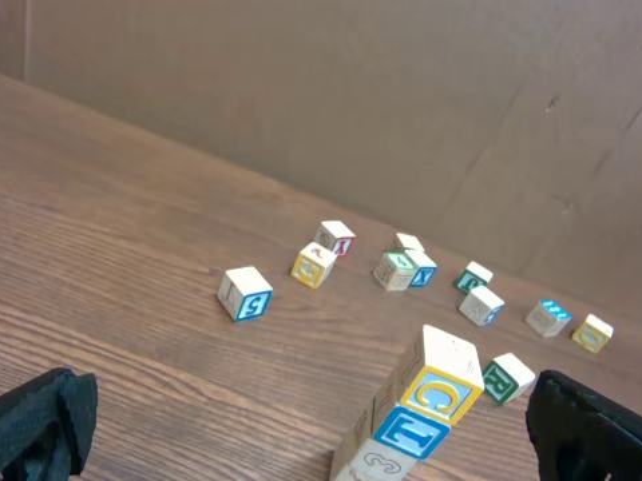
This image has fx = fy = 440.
<question>I'd like the distance from the camera to the spot at (x=306, y=230).</question>
<answer>53 cm</answer>
<question>The spot at (x=408, y=193) — depth?</question>
<answer>63 cm</answer>
<question>How far away does the spot at (x=387, y=361) sit from the point where this was shot?</question>
<answer>38 cm</answer>
<question>how about the spot at (x=621, y=344), is it farther than 30 cm from the camera</question>
<answer>Yep</answer>
